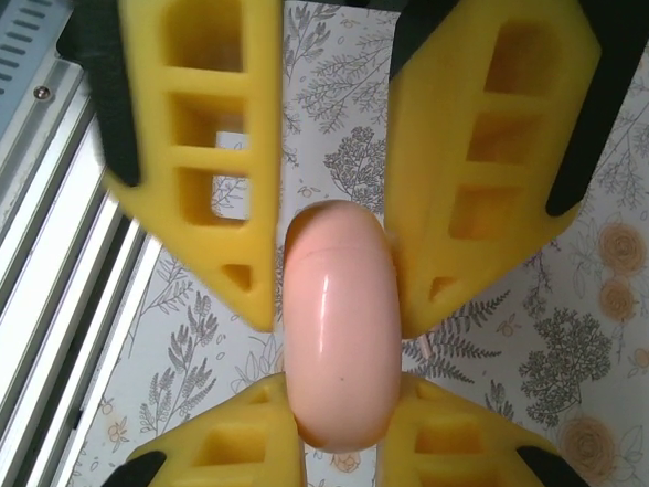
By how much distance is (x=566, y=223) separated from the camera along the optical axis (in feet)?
0.23

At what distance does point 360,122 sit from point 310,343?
277 mm

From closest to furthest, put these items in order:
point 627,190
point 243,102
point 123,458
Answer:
point 243,102 → point 123,458 → point 627,190

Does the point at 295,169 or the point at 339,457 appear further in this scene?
the point at 295,169

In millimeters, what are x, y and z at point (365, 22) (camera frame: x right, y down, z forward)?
(33, -178, 342)

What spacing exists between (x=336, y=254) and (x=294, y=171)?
243 mm

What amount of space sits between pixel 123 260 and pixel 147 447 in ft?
0.80

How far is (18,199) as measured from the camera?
28.2 cm

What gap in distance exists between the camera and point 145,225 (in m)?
0.07

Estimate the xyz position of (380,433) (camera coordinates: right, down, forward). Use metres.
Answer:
(0.009, 0.031, 0.071)

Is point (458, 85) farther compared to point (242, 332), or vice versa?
point (242, 332)

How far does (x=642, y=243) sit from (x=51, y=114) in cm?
44.3

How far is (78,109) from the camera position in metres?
0.30

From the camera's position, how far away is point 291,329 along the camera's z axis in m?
0.07

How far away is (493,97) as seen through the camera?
60 millimetres

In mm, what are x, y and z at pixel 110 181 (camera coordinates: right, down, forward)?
(-31, -9, 63)

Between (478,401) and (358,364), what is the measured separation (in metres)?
0.25

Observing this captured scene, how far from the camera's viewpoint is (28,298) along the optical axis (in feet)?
0.88

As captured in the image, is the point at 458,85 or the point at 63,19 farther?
the point at 63,19

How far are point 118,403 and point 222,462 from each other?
0.746 ft

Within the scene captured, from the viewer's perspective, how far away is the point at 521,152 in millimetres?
66

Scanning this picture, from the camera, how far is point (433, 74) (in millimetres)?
72

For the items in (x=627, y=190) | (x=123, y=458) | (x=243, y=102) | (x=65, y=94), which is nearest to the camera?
(x=243, y=102)
